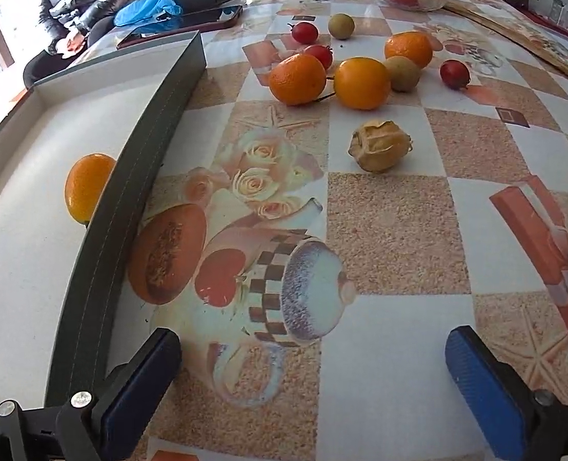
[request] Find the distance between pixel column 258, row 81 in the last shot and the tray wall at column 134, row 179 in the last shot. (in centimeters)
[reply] 12.5 cm.
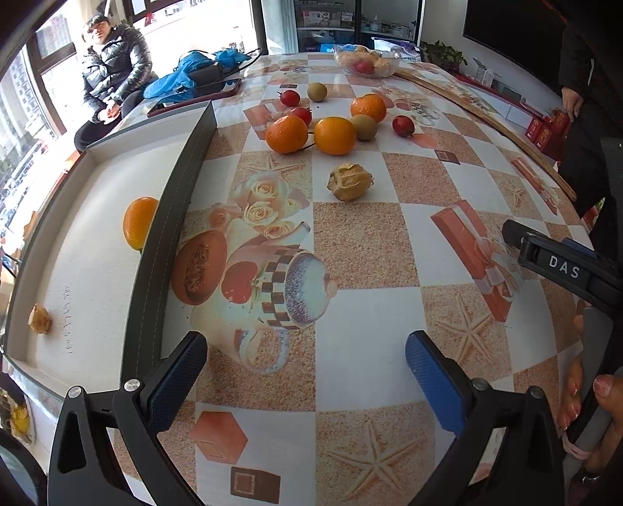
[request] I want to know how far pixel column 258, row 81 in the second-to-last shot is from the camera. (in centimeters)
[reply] 21.7 cm.
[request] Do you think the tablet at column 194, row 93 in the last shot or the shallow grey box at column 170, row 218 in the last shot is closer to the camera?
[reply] The shallow grey box.
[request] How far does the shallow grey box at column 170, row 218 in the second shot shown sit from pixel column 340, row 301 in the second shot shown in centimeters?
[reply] 12.0 cm.
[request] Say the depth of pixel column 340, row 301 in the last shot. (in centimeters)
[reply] 12.9 cm.
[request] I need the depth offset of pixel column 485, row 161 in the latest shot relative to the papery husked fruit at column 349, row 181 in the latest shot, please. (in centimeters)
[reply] 5.0 cm.
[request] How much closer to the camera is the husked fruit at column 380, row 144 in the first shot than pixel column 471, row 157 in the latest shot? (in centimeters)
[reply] 6.0 cm.
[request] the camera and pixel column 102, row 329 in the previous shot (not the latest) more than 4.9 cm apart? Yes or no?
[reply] Yes.
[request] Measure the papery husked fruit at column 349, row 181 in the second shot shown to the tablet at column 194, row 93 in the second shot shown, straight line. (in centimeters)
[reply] 35.4 cm.
